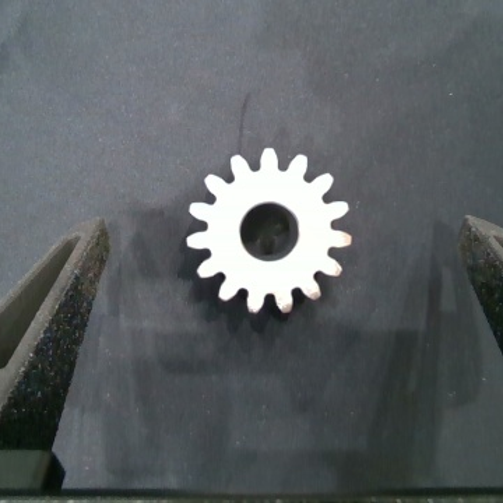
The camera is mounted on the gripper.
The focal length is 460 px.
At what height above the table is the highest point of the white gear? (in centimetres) 2.7
